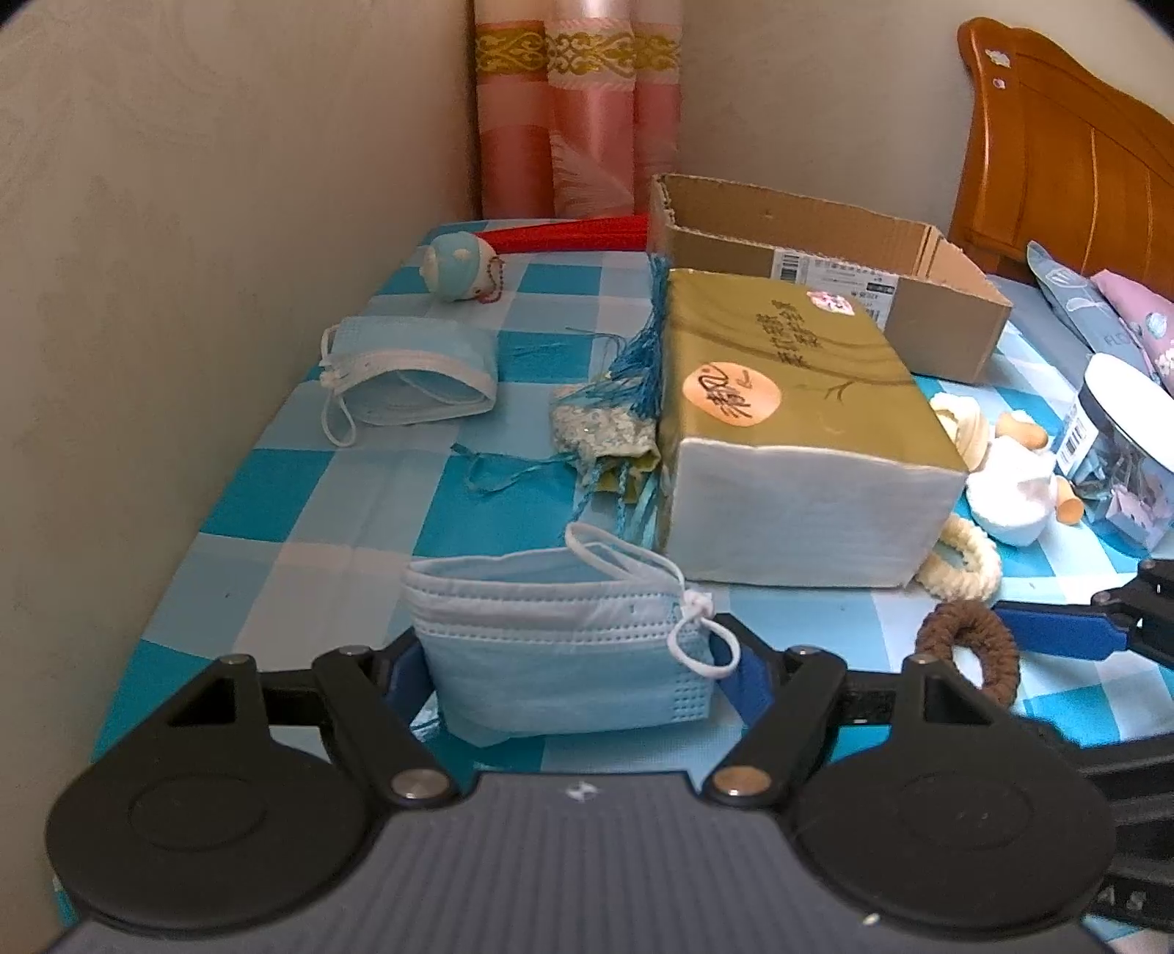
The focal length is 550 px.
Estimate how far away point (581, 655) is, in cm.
12.4
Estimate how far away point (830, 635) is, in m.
0.165
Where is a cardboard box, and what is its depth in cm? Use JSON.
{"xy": [813, 465], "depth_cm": 14.3}
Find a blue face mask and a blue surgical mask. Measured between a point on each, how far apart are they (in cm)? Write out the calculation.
Blue face mask: at (588, 634), depth ~ 12.3 cm
Blue surgical mask: at (389, 369), depth ~ 22.0 cm
Difference in the image plane ~ 12.0 cm
Depth difference = 22.0 - 12.3 = 9.7 cm
Total distance = sqrt(difference in the image plane**2 + depth difference**2) = sqrt(12.0**2 + 9.7**2) = 15.4 cm
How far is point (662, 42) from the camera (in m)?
0.459
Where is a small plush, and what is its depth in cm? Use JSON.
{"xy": [462, 266], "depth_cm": 31.4}
